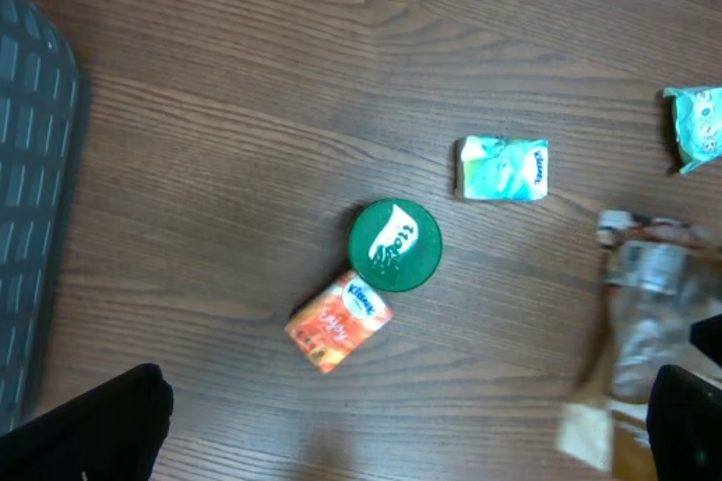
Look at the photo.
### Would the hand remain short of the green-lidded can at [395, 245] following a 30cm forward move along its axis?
nope

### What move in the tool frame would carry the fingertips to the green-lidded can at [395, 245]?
right: 0.5cm; down: 7.2cm; forward: 20.1cm

